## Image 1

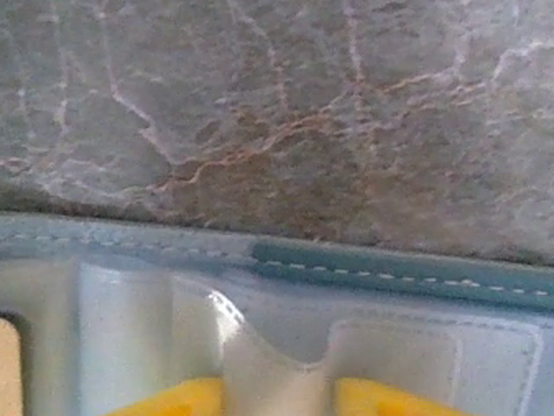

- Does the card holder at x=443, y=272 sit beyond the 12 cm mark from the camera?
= no
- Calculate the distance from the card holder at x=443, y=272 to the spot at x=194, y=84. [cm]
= 4.3
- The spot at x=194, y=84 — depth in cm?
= 8.3
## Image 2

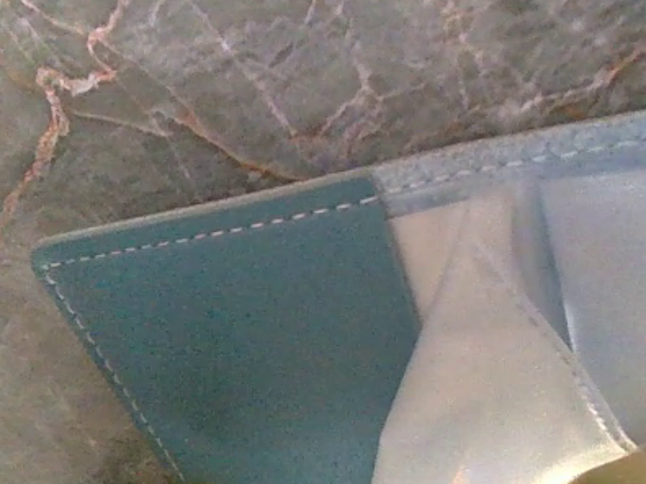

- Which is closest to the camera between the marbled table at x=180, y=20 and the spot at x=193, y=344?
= marbled table at x=180, y=20
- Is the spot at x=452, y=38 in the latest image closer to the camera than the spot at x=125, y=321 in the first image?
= yes
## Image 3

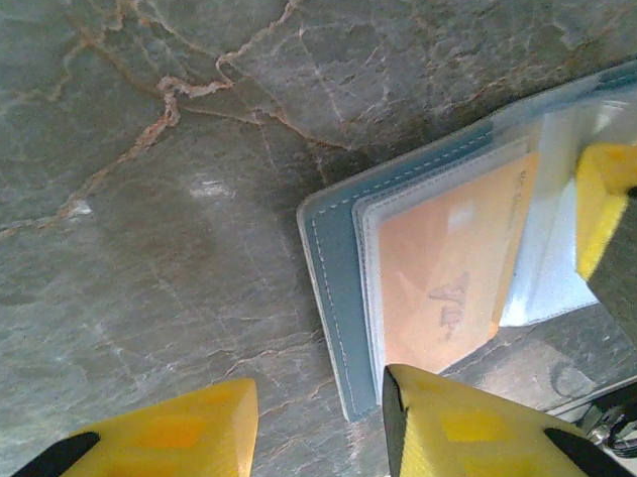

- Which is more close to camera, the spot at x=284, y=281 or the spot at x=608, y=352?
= spot at x=284, y=281
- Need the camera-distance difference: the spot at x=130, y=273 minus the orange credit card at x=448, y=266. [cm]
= -2.3
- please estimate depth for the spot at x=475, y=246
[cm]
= 12.2
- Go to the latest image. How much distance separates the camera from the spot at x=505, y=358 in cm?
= 20.9
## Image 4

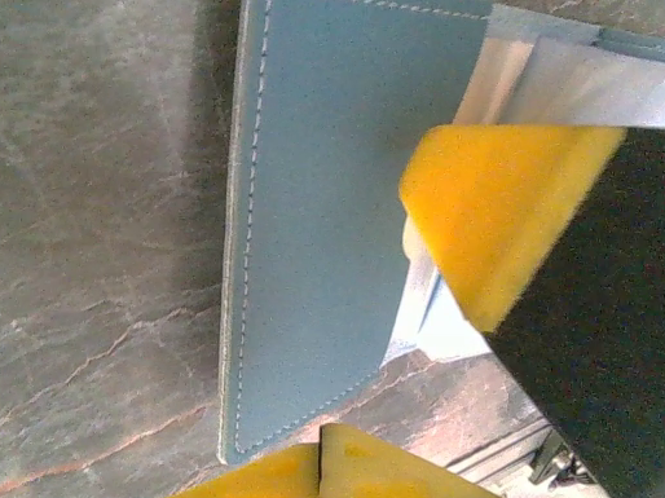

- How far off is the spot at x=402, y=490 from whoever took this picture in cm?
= 7.0
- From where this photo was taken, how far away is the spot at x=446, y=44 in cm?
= 10.4
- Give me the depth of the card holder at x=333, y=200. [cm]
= 10.7
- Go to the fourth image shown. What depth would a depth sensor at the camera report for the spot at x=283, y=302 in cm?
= 11.4
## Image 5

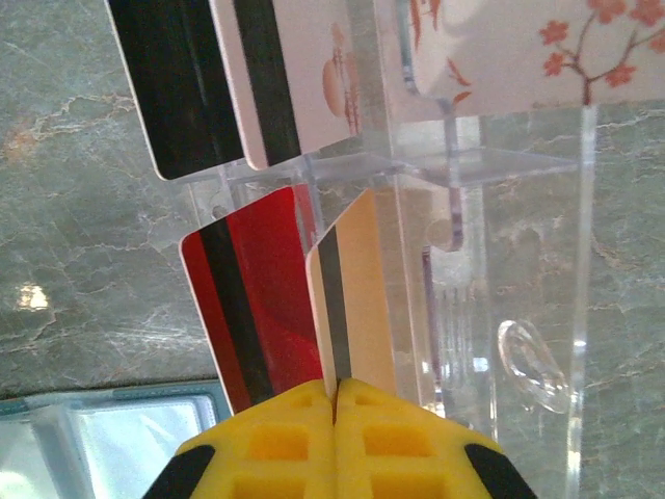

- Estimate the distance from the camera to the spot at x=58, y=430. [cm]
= 19.4
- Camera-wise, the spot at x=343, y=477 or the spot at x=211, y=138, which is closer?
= spot at x=343, y=477
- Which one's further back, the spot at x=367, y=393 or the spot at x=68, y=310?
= spot at x=68, y=310
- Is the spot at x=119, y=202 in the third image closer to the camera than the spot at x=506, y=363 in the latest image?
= yes
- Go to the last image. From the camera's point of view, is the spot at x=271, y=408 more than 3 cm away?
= yes
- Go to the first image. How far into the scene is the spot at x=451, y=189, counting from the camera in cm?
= 8.6
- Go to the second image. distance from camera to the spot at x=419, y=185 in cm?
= 7.8
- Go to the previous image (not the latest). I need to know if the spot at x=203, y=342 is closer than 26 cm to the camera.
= yes
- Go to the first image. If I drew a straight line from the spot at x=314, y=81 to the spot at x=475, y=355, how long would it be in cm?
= 4.5
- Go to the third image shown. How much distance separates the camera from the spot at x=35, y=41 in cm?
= 6.7
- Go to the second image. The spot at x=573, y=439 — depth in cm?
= 8.2
